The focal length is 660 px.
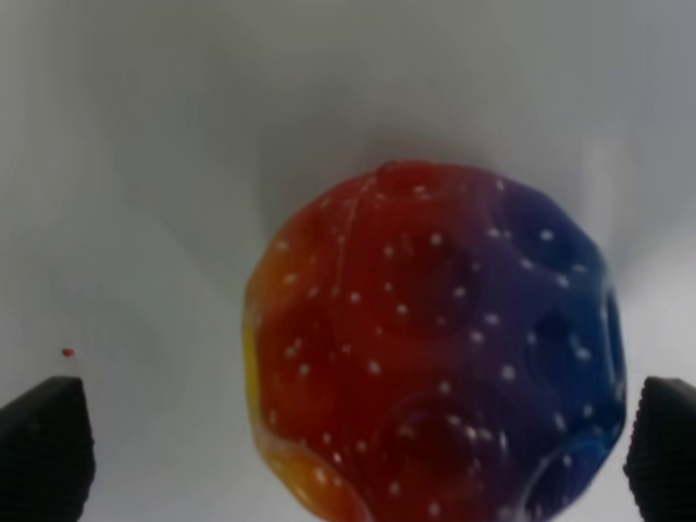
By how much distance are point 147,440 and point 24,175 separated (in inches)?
2.70

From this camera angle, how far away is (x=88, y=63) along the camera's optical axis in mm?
139

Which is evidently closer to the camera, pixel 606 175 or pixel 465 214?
pixel 465 214

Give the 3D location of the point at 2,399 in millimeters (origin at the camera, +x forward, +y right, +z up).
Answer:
(164, -85, -34)

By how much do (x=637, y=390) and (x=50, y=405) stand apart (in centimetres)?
12.2

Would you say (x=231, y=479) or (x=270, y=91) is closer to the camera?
(x=270, y=91)

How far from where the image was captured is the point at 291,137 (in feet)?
0.460

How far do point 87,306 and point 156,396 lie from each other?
0.088ft

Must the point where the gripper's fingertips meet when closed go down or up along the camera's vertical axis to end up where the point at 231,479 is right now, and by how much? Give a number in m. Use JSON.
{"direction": "down", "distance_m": 0.024}

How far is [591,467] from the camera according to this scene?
10.4 cm

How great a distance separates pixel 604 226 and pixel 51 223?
0.396 ft

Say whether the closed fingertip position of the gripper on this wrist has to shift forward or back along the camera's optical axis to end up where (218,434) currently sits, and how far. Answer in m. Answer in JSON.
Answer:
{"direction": "forward", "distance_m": 0.041}

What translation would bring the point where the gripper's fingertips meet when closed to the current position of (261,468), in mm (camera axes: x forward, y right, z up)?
(43, -24, -21)

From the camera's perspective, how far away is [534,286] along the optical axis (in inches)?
3.89

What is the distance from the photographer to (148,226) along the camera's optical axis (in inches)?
5.83

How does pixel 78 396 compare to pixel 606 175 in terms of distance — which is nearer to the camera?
pixel 78 396

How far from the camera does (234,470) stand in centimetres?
16.3

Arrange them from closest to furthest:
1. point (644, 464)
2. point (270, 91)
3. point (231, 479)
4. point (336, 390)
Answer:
point (336, 390), point (644, 464), point (270, 91), point (231, 479)

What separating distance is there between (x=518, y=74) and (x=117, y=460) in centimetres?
13.0

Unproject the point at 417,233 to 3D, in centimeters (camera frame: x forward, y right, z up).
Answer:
(10.0, 1.0, 0.4)

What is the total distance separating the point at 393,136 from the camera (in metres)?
0.139

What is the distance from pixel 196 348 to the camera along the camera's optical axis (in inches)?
6.13

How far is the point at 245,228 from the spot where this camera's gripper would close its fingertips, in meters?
0.052

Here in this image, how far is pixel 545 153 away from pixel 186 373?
9.5 cm

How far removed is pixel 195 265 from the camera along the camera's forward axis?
0.150 m

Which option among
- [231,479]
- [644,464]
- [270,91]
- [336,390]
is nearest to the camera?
[336,390]

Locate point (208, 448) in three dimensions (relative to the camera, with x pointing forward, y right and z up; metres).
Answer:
(0.162, -0.035, -0.046)
